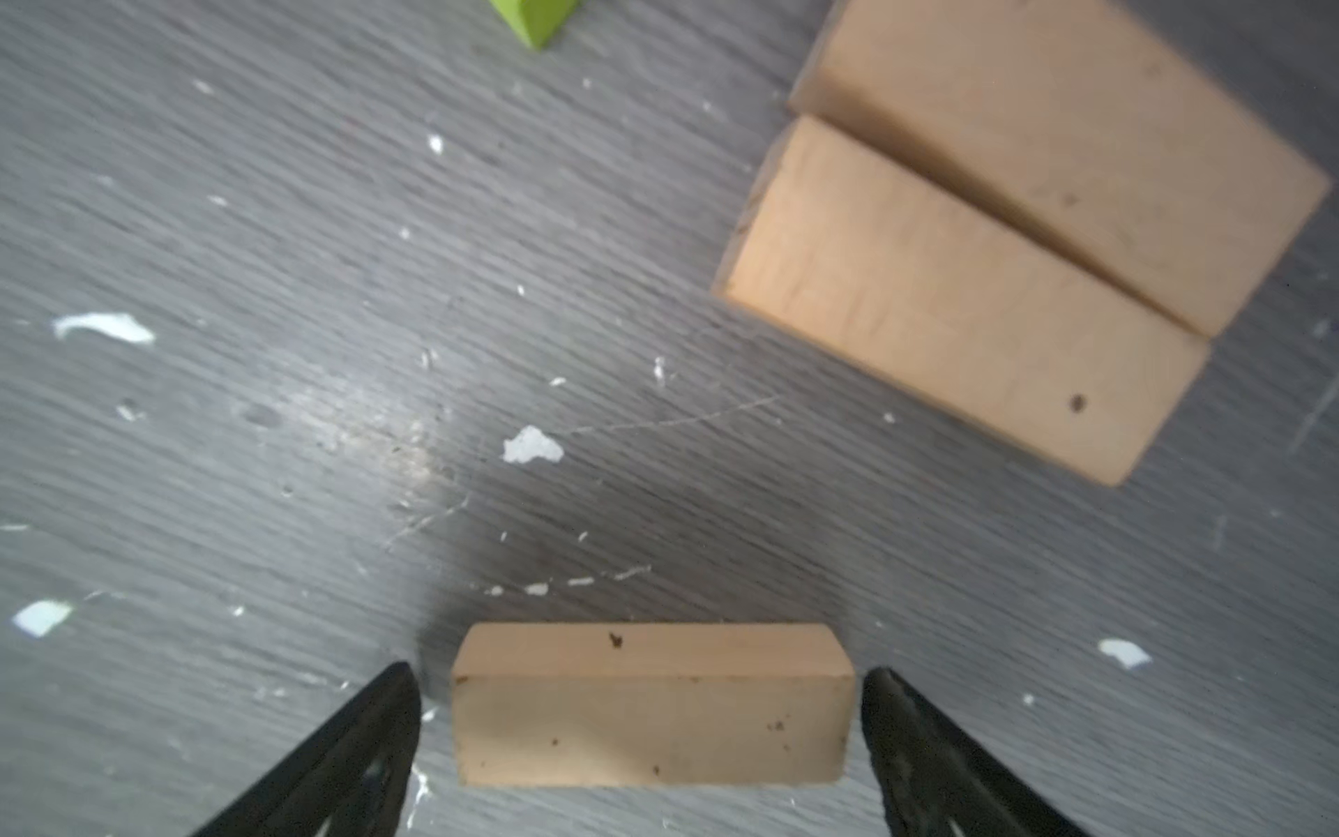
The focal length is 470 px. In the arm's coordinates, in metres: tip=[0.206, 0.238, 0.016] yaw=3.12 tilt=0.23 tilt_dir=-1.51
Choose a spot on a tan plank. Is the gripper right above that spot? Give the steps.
Tan plank: pixel (653, 713)
Going straight down, the gripper lands at: (637, 688)
Error right in the image ≈ 0.003 m
Error up in the image ≈ 0.002 m
Image right, in the arm's axes = (cos(yaw), sin(yaw)) = (cos(3.12), sin(3.12)) = (-1.000, 0.022)
Image up, in the arm's axes = (-sin(yaw), cos(yaw)) = (-0.022, -1.000)
Move = error right * image right + error up * image up = 0.003 * (-1.000, 0.022) + 0.002 * (-0.022, -1.000) = (-0.003, -0.002) m
Target = tip + move = (0.206, 0.238) + (-0.003, -0.002) = (0.203, 0.236) m
Length of the move = sqrt((-0.003)^2 + (-0.002)^2) = 0.004 m
Lined up (within 0.02 m)? 0.004 < 0.02, so yes
